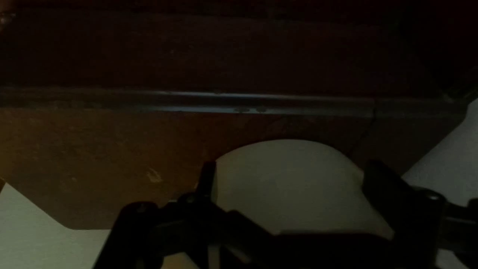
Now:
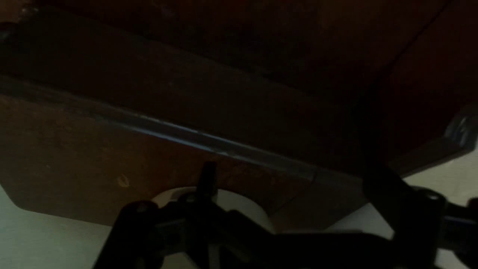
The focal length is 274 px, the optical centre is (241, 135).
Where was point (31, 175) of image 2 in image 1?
[64, 192]
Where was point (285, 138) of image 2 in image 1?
[323, 77]
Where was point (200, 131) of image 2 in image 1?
[217, 92]
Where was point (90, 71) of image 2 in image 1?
[78, 60]
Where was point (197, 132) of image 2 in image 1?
[213, 94]
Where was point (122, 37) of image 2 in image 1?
[108, 18]
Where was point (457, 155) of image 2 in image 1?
out of view
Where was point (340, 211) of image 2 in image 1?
[414, 151]
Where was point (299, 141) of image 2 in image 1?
[342, 76]
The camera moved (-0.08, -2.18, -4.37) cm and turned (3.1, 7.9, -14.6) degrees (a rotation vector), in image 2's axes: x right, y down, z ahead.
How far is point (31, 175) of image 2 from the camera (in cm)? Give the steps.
Same point in image 1: (64, 192)
Lens distortion: small
Without the rotation = (64, 192) rotated by (-3.1, -7.9, 14.6) degrees = (-9, 157)
Parallax in x = -9 − 31 = -40 px
Pixels from centre = -9 − 241 = -250 px
Depth = (focal length × move right − pixels from centre × move ahead) / parallax = (274 × (-0.08) − (-250) × (-4.37)) / (-40) = (-21.92 − 1092.5) / (-40) = -1114.42 / (-40) = 27.9 cm
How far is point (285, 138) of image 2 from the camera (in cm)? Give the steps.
Same point in image 1: (323, 77)
Lens distortion: small
Without the rotation = (323, 77) rotated by (-3.1, -7.9, 14.6) degrees = (293, 111)
Parallax in y = 111 − 138 = -27 px
Pixels from centre = 111 − 135 = -24 px
Depth = (focal length × move down − pixels from centre × move ahead) / parallax = (274 × (-2.18) − (-24) × (-4.37)) / (-27) = (-597.32 − 104.88) / (-27) = -702.2 / (-27) = 26.0 cm
